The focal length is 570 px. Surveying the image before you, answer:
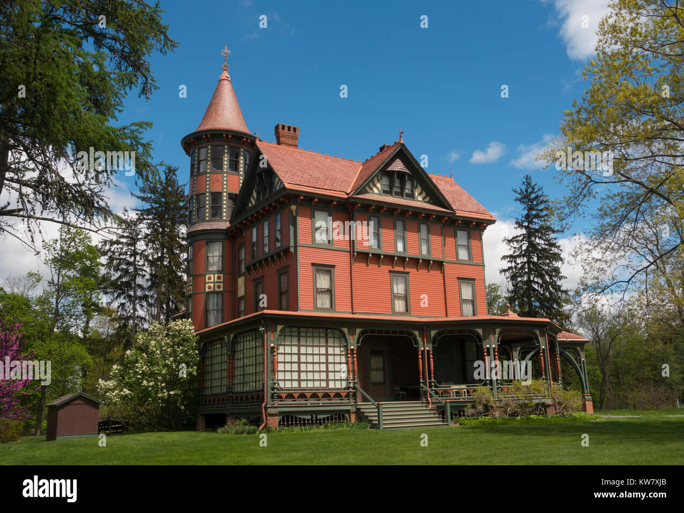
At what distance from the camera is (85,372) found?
167ft

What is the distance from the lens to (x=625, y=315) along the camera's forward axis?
70.4 feet

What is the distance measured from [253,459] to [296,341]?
11.9 metres

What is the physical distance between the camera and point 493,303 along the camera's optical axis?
204 ft

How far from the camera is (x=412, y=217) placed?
103 feet

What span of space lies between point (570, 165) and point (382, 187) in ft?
42.6

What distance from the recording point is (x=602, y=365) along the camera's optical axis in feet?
190

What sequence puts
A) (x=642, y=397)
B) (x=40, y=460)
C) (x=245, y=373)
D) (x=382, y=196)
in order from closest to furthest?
(x=40, y=460), (x=245, y=373), (x=382, y=196), (x=642, y=397)

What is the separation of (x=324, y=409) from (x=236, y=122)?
19624mm

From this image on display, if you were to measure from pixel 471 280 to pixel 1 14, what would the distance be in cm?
2683

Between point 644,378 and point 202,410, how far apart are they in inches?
2049

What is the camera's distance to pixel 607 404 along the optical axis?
181 ft

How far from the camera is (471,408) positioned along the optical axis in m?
25.9

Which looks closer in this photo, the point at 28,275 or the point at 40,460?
the point at 40,460

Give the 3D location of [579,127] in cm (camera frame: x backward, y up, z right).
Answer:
(-1869, 426, 785)

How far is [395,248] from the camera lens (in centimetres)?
3053

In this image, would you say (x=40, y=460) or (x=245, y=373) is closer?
(x=40, y=460)

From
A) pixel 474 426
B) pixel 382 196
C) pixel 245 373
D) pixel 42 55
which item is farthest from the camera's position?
pixel 382 196

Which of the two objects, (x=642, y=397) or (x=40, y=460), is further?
(x=642, y=397)

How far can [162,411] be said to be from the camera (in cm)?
2920

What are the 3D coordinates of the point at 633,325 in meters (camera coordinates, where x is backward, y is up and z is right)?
(-21.81, -2.66, 11.27)

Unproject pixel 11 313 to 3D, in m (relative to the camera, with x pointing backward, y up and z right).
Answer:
(-42.48, -4.24, -24.78)

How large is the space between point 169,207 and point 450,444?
3745 cm
